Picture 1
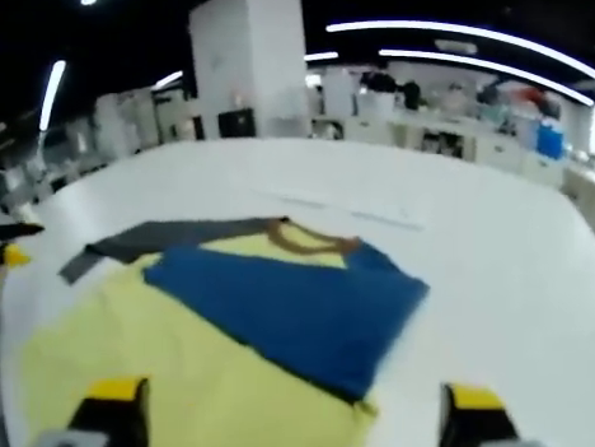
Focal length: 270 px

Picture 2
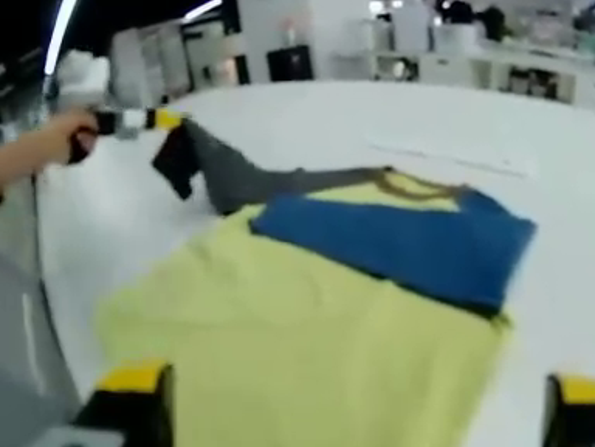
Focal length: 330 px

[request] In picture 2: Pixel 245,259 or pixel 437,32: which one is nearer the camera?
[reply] pixel 245,259
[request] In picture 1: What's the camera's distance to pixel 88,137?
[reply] 418.2 centimetres
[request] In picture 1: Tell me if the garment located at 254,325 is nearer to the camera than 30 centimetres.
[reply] yes
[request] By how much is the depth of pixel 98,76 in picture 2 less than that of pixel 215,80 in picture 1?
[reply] 239.7 centimetres
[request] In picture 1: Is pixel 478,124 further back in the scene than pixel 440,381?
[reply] yes
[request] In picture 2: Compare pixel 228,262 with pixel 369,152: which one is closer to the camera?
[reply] pixel 228,262
